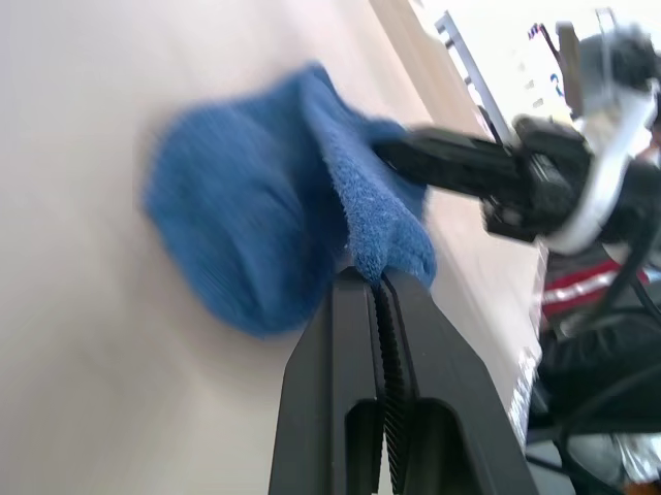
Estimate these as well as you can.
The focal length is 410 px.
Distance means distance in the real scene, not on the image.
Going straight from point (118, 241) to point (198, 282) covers 2.2 centimeters.
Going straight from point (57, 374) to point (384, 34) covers 38.9 centimeters.
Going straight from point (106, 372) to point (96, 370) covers 0.2 centimeters.
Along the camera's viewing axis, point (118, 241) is 10.1 centimeters out.
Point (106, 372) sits 8.9 centimeters from the camera.
